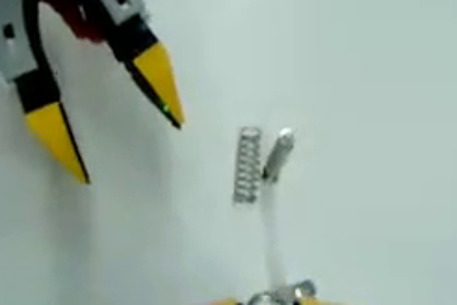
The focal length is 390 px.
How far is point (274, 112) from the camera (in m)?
0.302
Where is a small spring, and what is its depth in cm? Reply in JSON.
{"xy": [249, 136], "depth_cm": 27.8}
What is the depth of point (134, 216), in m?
0.242
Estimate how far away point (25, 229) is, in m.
0.219
